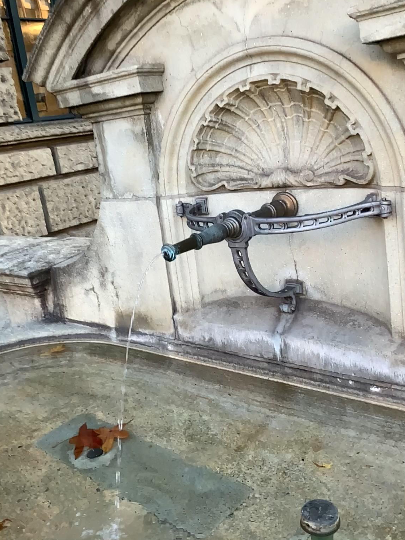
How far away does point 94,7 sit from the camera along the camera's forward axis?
180 centimetres

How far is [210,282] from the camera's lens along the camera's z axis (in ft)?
6.66

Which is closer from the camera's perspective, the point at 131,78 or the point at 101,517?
the point at 101,517

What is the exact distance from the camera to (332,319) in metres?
1.76

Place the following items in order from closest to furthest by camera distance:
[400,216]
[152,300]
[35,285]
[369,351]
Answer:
[400,216] → [369,351] → [152,300] → [35,285]

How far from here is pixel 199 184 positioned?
1948 mm

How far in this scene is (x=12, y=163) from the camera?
471 centimetres

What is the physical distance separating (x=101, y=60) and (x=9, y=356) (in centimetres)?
132

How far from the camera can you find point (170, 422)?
222 centimetres

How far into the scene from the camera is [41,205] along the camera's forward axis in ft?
16.0

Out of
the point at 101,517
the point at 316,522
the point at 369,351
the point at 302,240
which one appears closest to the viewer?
the point at 316,522

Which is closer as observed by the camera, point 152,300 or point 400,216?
point 400,216

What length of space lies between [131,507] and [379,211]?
979 mm

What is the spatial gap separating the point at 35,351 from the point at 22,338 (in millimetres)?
88

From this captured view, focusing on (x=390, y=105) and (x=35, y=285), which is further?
(x=35, y=285)

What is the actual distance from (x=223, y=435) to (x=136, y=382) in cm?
42

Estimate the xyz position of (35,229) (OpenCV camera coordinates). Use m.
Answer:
(-1.45, -0.35, 4.85)

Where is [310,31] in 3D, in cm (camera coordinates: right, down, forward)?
(29, -64, 149)

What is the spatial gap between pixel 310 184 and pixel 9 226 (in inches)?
141

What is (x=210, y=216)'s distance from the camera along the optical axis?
70.4 inches

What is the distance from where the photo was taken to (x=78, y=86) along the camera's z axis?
1966 mm

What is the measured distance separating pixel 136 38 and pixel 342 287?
107 cm

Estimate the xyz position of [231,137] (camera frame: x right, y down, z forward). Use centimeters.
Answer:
(10, -44, 185)
